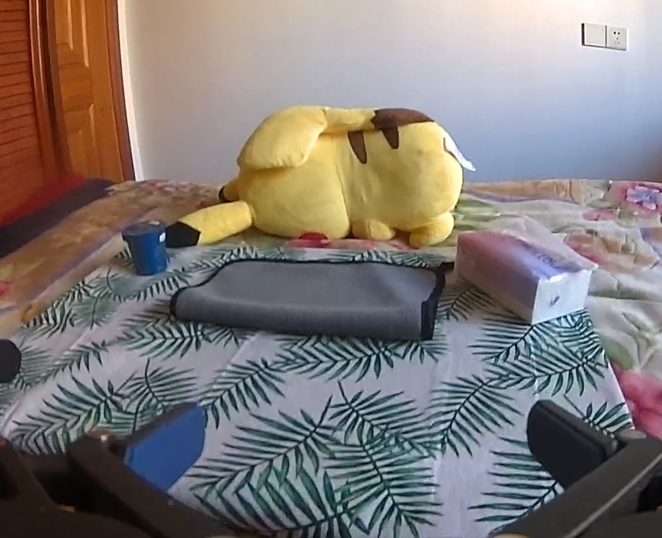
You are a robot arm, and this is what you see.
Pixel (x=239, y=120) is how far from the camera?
184.8 cm
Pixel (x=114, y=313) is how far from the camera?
56.0 cm
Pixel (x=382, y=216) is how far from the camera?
77.6 cm
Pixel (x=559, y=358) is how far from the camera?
41.9 cm
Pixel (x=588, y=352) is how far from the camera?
42.3 cm
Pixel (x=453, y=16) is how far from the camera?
149.6 cm
